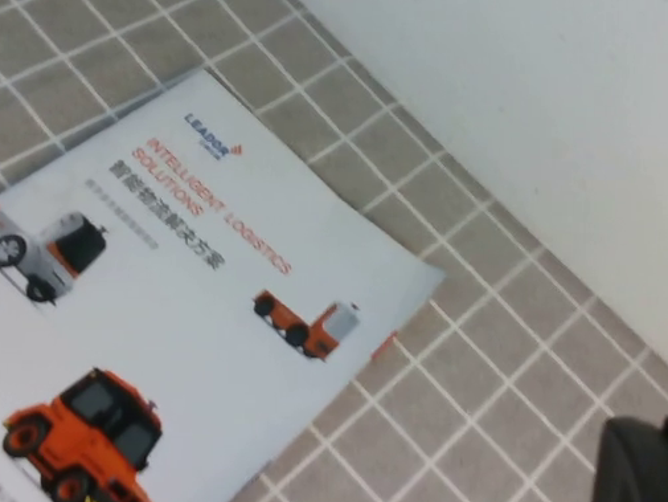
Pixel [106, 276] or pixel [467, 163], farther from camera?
pixel [467, 163]

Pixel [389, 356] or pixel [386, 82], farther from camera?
pixel [386, 82]

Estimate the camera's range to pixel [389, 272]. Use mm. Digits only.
494

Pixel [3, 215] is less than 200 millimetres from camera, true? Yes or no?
no

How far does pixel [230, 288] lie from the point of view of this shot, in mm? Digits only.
456

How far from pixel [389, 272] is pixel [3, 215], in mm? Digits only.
222

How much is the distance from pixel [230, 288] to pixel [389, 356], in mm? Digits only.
101

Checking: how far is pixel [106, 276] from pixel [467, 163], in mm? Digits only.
252

